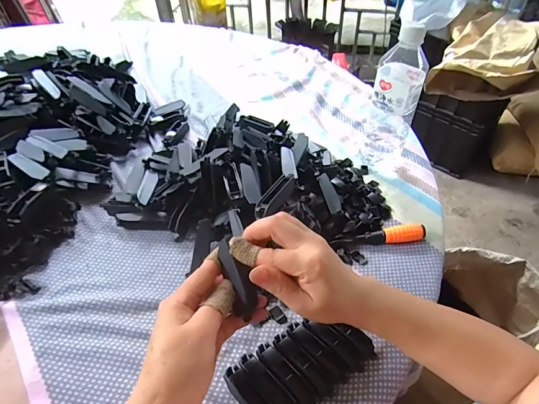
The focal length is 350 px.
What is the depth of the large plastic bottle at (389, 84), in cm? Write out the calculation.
Edge pixels: (413, 22), (379, 162)
Actual span ≈ 21.4 cm
Span in pixels = √((413 − 379)² + (162 − 22)²) = 144 px
Distance = focal length × actual span ÷ span in pixels = 350 × 21.4 ÷ 144 = 52.0 cm
